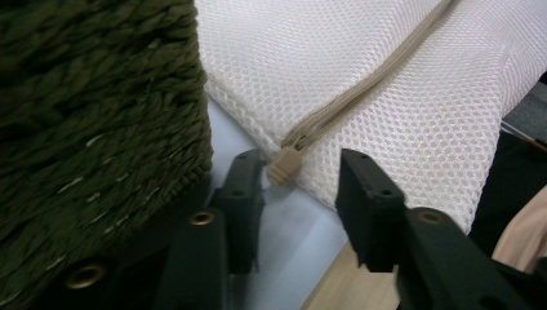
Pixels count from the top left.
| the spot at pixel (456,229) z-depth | 2.6 inches |
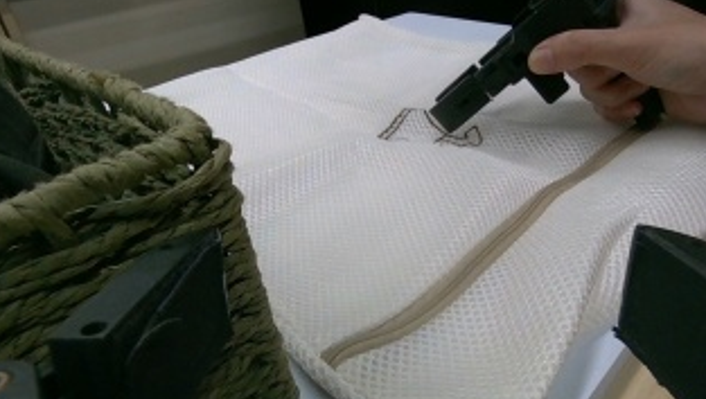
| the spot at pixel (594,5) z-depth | 11.5 inches |
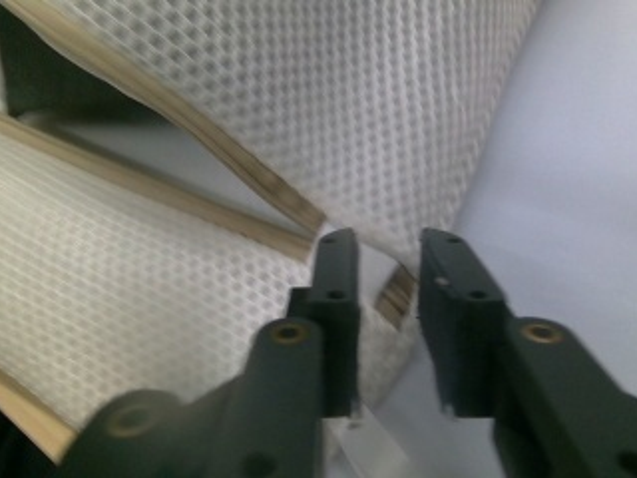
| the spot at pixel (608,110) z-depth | 5.8 inches |
